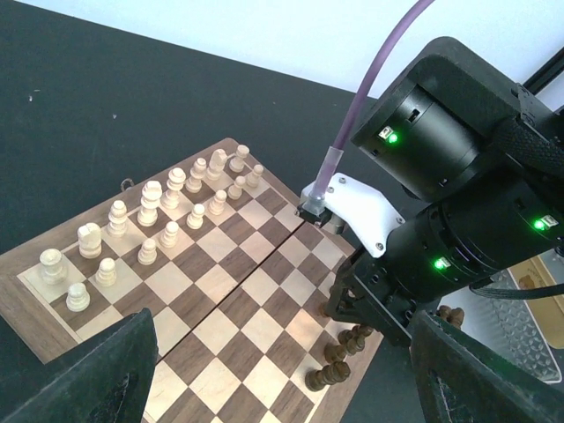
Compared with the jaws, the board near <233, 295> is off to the left.
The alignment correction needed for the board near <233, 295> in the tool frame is 5 cm left and 13 cm down.
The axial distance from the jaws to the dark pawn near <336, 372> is 11 cm.
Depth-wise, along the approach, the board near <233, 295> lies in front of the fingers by 18 cm.
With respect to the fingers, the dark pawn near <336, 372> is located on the right.
